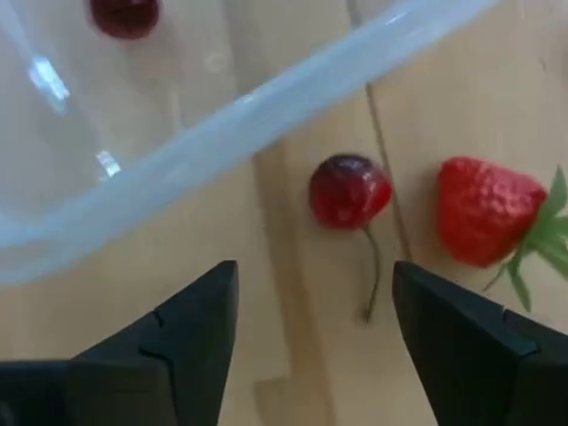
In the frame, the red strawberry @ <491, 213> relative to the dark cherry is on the right.
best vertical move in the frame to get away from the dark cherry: down
